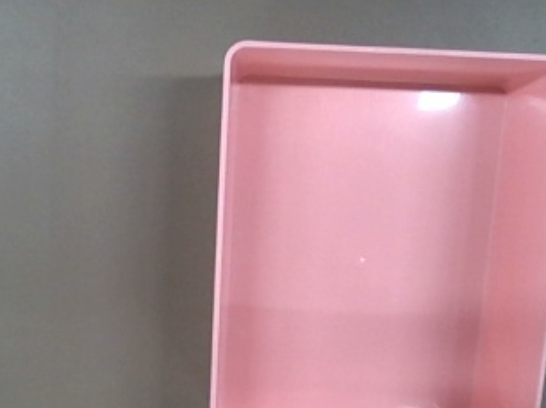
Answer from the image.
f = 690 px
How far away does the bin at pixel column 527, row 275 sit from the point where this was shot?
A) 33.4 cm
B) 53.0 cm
B) 53.0 cm
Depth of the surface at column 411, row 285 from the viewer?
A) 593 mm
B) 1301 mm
A) 593 mm
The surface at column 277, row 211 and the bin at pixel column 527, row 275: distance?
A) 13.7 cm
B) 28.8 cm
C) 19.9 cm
C) 19.9 cm
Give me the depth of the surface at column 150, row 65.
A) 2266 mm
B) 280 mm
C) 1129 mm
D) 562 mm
D) 562 mm
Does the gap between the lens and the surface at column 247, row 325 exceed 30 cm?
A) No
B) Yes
B) Yes
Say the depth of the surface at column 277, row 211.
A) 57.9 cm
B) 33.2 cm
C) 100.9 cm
A) 57.9 cm
